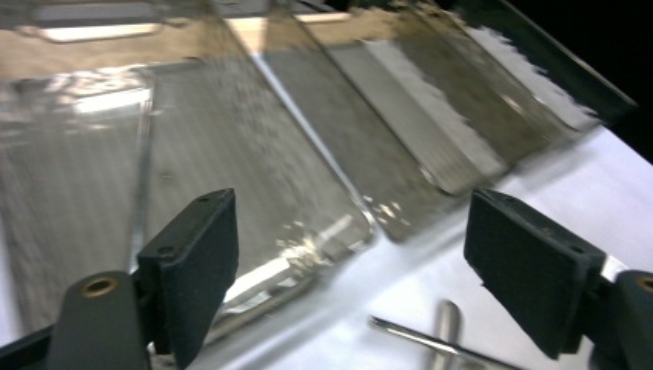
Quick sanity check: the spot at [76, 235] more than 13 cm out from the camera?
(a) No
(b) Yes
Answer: b
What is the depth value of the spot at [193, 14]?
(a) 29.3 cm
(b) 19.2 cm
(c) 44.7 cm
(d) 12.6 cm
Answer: a
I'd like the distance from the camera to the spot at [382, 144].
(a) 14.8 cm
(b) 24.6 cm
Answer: b
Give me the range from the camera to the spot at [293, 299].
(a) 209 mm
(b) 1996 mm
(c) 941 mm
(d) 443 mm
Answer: a
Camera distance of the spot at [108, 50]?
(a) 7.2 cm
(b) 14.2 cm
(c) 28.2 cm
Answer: c
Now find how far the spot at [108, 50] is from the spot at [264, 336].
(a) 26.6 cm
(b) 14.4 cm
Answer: a
